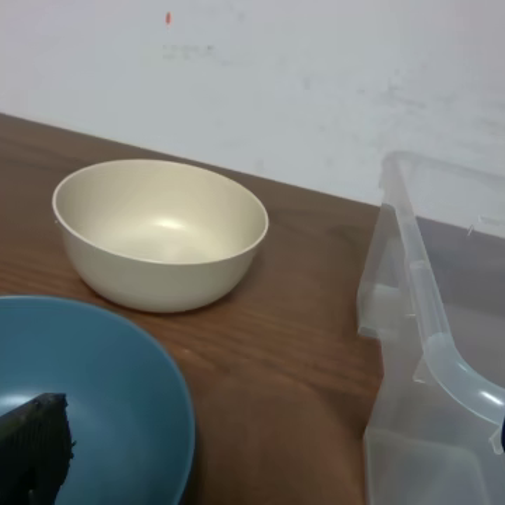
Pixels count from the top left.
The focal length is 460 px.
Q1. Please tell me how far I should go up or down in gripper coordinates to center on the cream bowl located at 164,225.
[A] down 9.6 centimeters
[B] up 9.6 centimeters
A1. [A]

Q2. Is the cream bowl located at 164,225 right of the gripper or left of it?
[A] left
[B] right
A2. [A]

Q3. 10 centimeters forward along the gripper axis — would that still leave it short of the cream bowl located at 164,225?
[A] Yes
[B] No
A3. [A]

